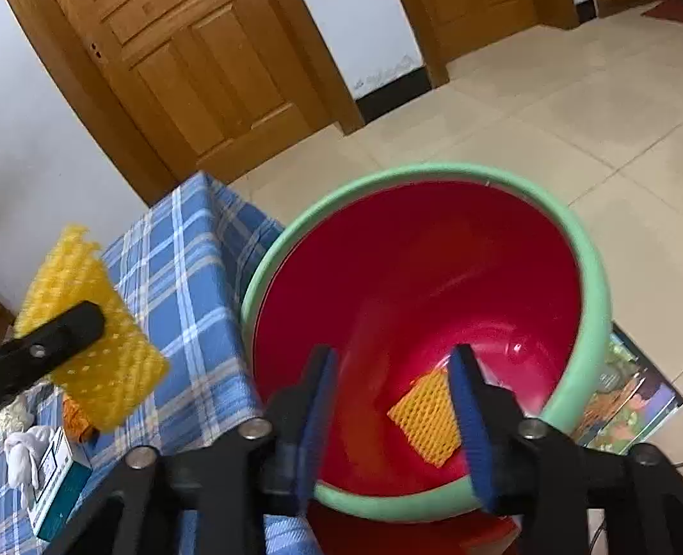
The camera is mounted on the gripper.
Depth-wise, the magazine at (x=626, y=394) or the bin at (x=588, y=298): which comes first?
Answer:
The bin
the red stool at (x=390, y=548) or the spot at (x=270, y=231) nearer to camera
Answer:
The red stool at (x=390, y=548)
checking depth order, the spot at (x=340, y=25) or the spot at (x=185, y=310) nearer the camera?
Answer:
The spot at (x=185, y=310)
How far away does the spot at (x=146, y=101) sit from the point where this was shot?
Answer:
146.3 centimetres
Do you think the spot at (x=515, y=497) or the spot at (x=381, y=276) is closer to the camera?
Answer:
The spot at (x=515, y=497)
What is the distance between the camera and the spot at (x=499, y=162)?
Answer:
107.4 centimetres
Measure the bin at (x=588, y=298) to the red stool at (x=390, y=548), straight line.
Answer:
20.7 centimetres
